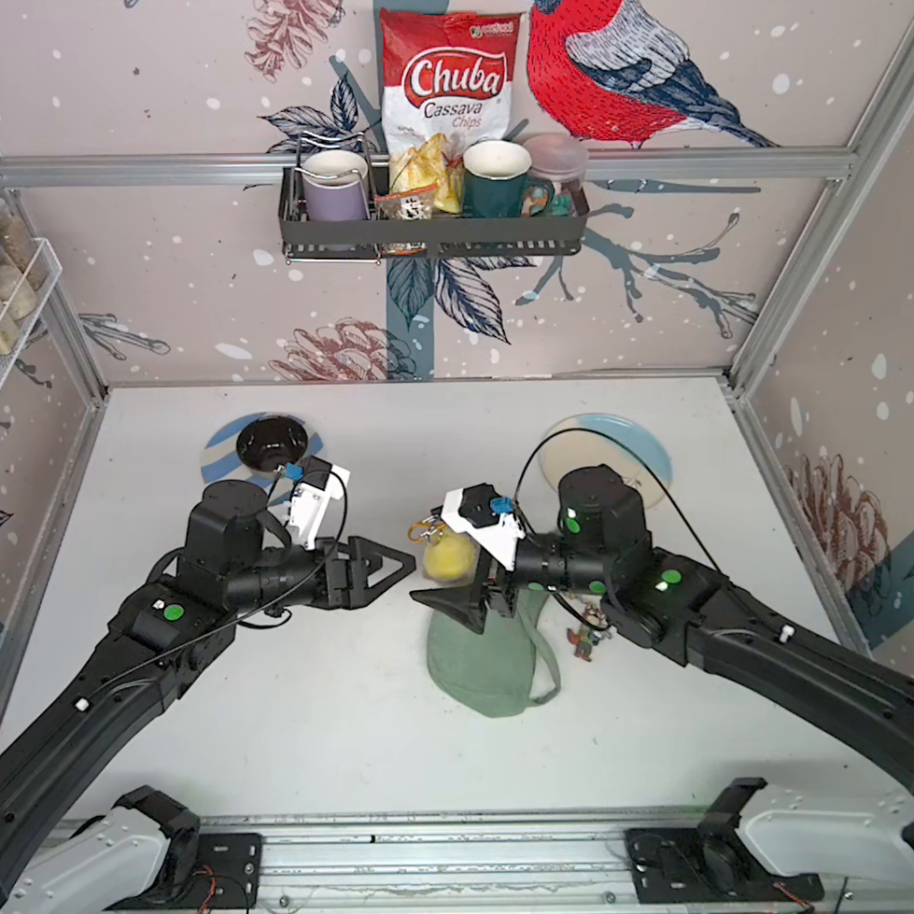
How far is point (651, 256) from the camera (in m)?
1.122
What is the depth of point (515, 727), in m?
0.849
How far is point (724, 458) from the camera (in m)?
1.124
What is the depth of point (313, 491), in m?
0.672
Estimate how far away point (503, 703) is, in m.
0.845
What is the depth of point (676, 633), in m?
0.554
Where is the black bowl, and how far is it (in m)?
(263, 436), 1.076 m
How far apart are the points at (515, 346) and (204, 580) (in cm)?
82.7
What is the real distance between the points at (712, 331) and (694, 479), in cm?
32.3
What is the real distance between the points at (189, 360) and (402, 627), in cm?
63.8
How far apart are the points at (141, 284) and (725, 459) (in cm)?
100.4
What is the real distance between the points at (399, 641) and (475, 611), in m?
0.314
